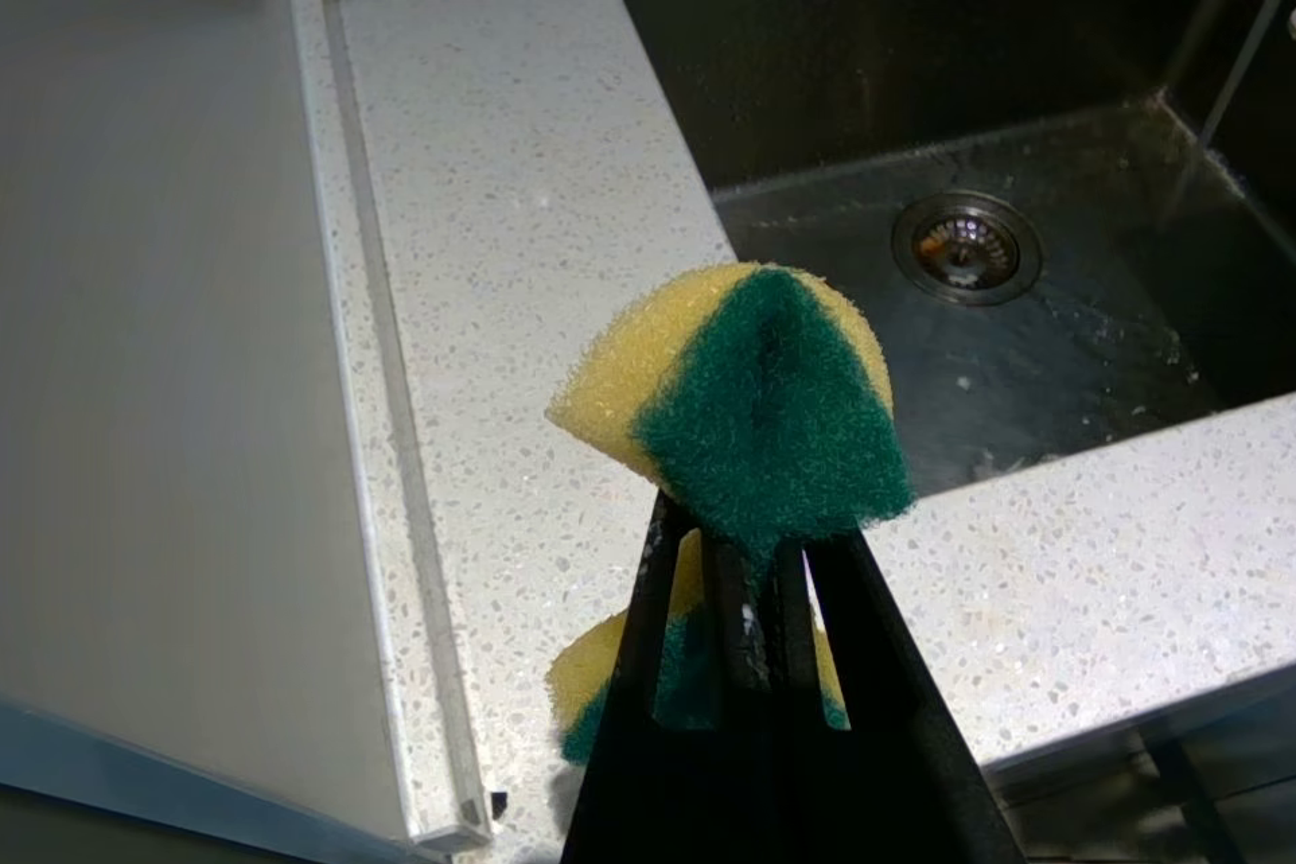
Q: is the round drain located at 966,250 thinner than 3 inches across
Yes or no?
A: no
